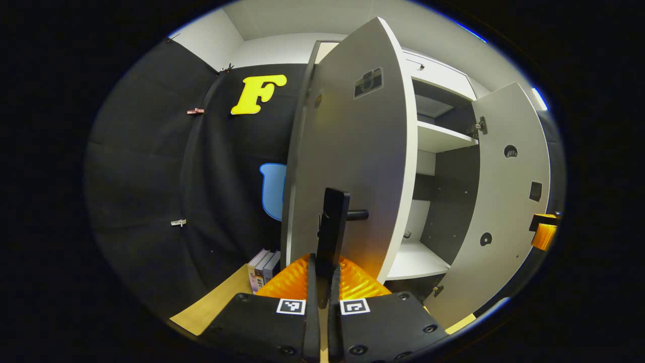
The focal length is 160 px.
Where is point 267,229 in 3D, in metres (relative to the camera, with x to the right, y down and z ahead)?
(-0.267, 0.231, 0.693)

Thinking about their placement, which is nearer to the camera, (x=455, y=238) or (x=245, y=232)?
(x=455, y=238)

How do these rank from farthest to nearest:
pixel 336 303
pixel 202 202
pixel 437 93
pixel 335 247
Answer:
pixel 202 202 > pixel 437 93 > pixel 335 247 > pixel 336 303

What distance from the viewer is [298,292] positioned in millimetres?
82

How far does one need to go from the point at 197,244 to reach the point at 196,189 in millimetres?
358

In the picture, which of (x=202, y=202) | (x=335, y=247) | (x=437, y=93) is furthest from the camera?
(x=202, y=202)

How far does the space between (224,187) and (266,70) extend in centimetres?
74.4

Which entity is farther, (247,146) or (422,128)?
(247,146)

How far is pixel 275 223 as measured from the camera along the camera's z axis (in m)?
0.70

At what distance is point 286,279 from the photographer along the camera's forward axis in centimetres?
10.0

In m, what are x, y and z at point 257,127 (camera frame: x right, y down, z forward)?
(-0.319, -0.302, 0.675)

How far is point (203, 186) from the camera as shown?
2.112 ft

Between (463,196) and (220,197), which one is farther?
(220,197)

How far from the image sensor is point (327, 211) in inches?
5.13

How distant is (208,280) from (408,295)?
1179 millimetres

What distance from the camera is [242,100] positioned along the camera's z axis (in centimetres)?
64.9

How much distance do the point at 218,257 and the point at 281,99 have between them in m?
0.99

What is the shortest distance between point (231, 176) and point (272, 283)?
709mm

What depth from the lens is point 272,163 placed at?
27.29 inches

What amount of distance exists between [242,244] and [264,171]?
0.42 metres

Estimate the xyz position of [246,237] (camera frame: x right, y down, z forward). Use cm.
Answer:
(-38.0, 28.8, 67.9)

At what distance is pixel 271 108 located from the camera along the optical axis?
0.67m

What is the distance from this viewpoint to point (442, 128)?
0.31 m
